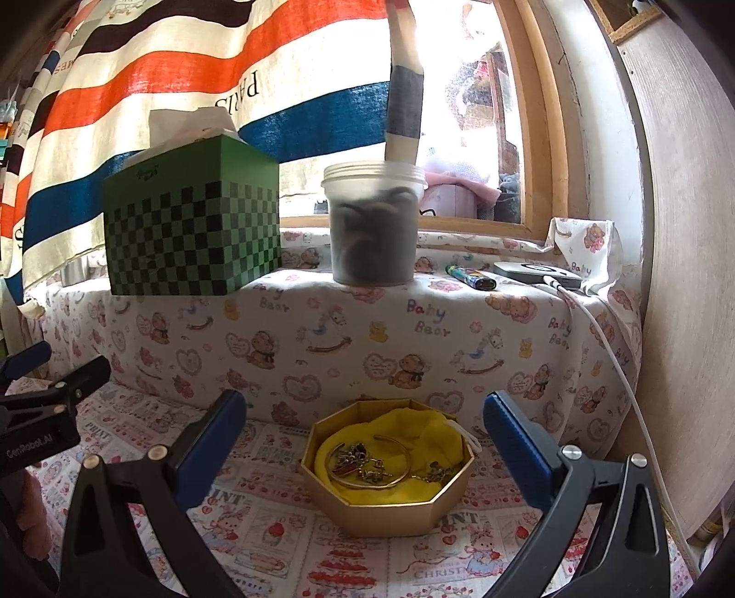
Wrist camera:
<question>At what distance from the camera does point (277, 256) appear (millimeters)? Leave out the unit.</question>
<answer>312</answer>
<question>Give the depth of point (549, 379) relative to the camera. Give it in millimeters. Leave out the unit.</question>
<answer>227</answer>
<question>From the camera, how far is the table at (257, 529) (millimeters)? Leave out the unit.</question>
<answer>138</answer>
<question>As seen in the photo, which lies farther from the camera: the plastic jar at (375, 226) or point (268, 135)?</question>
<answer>point (268, 135)</answer>
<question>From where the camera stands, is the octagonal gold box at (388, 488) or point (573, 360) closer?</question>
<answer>octagonal gold box at (388, 488)</answer>
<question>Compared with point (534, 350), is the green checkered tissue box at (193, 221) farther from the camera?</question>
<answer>No</answer>
